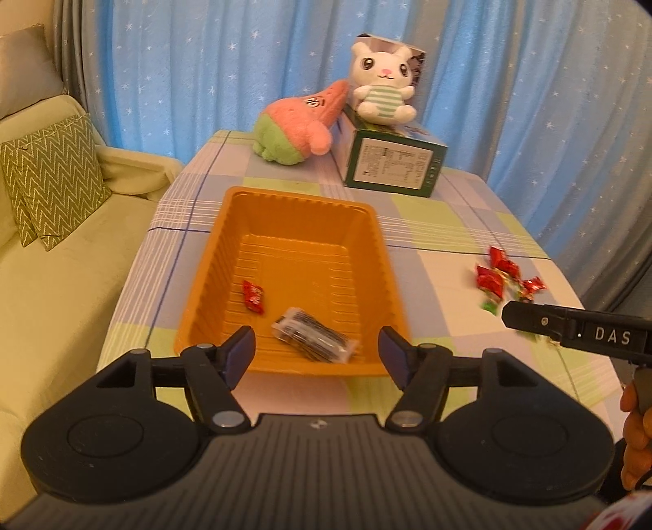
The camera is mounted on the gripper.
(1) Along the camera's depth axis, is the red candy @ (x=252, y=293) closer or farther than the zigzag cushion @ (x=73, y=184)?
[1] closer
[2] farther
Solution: [1] closer
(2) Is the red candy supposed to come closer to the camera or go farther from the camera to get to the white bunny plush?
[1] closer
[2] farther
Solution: [2] farther
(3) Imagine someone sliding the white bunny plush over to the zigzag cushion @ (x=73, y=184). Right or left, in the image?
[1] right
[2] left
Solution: [2] left
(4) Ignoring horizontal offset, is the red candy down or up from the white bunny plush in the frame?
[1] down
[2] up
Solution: [1] down
